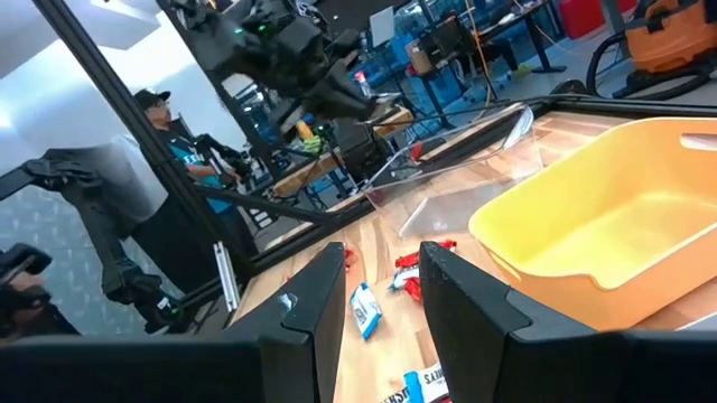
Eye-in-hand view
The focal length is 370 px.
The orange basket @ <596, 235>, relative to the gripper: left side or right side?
right
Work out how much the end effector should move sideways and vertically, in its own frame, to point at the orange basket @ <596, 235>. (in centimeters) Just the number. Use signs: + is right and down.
(22.2, 10.1)
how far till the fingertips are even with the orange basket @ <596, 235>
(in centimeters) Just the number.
22.3
